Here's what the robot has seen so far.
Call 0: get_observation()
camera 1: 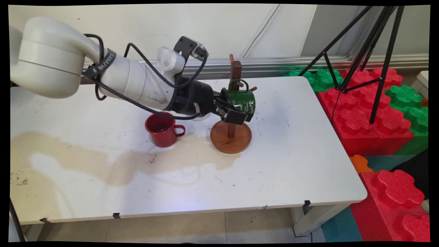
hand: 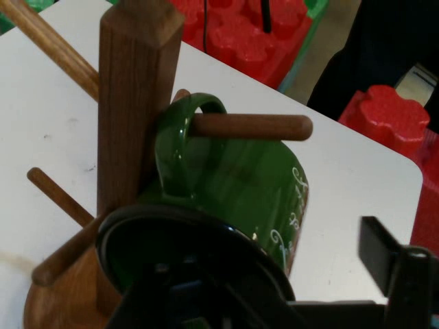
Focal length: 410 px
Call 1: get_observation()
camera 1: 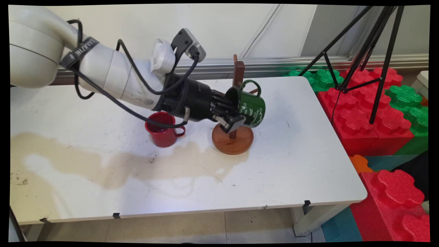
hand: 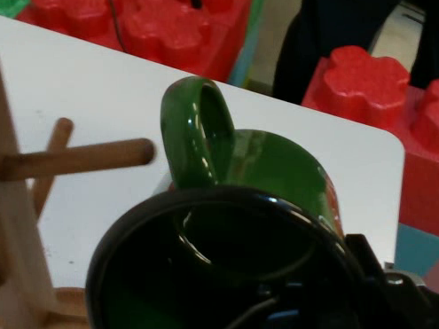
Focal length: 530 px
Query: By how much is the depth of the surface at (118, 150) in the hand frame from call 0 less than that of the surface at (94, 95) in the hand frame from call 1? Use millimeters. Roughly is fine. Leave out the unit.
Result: 436
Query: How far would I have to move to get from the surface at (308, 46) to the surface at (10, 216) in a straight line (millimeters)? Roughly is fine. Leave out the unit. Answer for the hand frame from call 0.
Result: 930
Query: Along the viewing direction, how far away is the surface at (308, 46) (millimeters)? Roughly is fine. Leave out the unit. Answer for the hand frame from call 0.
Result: 1141
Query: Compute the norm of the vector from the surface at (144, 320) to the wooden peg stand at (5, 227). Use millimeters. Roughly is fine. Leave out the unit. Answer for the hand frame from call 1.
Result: 86
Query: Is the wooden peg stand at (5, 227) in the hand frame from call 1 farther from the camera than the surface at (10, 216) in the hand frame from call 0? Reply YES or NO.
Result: NO
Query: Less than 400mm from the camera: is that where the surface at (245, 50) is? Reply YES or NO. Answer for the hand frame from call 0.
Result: NO
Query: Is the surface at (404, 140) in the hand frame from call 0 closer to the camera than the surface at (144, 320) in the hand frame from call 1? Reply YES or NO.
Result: NO
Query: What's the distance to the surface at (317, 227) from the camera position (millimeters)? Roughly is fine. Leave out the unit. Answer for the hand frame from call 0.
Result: 495
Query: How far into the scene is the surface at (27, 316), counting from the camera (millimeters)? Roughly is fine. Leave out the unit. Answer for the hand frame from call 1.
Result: 293
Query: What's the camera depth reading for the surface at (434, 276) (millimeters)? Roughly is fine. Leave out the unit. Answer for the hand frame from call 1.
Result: 930
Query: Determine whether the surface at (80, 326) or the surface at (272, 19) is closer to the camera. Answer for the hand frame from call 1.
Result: surface at (80, 326)
